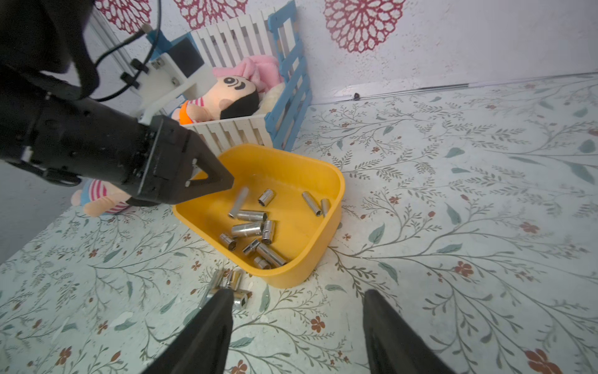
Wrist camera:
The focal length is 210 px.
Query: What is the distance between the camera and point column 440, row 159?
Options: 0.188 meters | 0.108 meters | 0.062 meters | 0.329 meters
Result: 0.329 meters
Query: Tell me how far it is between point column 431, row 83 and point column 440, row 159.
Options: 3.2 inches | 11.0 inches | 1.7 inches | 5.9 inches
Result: 11.0 inches
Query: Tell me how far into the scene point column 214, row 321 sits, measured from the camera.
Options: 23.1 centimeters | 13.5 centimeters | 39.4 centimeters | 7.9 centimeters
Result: 7.9 centimeters
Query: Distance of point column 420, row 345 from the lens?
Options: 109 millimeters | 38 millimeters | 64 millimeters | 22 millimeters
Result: 64 millimeters
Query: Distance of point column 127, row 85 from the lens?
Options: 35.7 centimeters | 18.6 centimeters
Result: 18.6 centimeters
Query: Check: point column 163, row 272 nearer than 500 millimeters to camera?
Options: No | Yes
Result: Yes
